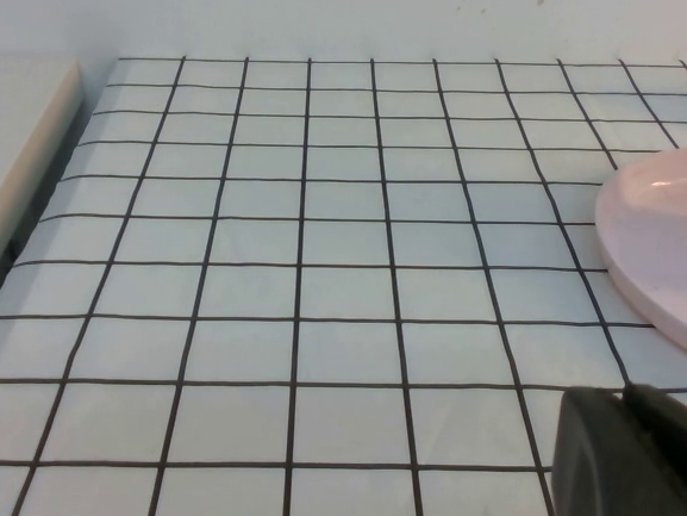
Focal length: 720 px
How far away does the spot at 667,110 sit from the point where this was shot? 60.3 cm.
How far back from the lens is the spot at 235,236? 44.8 cm.
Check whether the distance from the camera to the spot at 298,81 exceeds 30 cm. Yes.
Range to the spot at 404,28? 62.2 cm.
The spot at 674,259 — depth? 44.8 cm.
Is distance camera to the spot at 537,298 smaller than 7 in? No.
